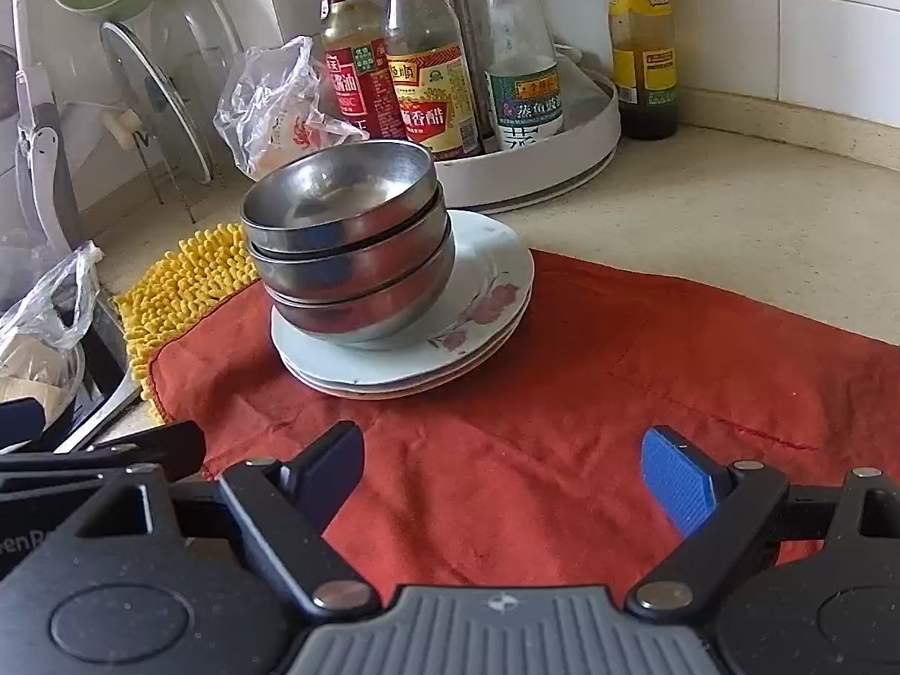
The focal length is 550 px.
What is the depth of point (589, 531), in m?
0.23
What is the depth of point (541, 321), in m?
0.35
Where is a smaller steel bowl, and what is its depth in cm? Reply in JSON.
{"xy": [340, 277], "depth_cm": 26.6}
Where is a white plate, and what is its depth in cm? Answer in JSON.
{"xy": [491, 280], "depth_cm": 34.4}
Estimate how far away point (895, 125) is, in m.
0.43
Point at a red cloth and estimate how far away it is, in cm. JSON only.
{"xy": [503, 476], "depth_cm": 26.2}
